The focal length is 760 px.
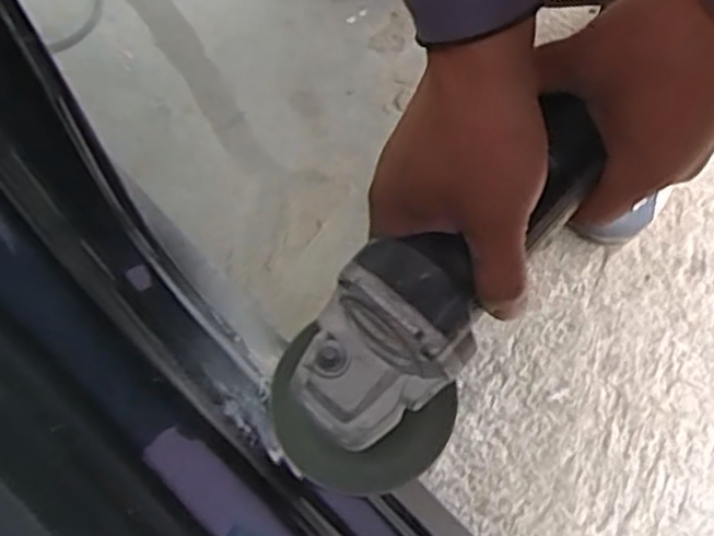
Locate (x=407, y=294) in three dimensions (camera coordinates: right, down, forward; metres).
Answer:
(0.023, 0.012, 0.342)

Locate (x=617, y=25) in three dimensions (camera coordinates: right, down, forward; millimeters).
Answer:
(123, -115, 357)

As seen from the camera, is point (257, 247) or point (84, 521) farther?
point (257, 247)

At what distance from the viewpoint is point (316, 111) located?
82.6 cm

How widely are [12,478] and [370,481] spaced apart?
0.172 m

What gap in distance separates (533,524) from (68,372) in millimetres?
503

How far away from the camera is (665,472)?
717mm

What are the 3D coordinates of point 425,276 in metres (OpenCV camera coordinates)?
(0.031, 0.004, 0.342)

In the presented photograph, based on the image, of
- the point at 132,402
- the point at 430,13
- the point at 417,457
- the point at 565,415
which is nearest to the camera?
the point at 430,13

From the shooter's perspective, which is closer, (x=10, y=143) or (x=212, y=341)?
(x=10, y=143)

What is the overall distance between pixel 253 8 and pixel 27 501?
0.660 m

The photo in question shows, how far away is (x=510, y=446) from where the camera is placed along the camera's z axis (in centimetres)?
72.4

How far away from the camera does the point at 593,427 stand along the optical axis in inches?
28.64

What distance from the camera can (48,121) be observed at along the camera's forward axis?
0.385 metres

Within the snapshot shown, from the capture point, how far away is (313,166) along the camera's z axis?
0.805 metres

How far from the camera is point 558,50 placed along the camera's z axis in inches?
14.59

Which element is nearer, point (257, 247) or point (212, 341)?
point (212, 341)

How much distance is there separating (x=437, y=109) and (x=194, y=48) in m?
0.570

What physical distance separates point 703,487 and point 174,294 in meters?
0.550

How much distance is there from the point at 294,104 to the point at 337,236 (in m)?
0.161

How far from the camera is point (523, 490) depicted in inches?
28.04

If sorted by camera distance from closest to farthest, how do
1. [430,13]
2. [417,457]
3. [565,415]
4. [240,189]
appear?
[430,13]
[417,457]
[565,415]
[240,189]

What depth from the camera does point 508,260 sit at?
337mm
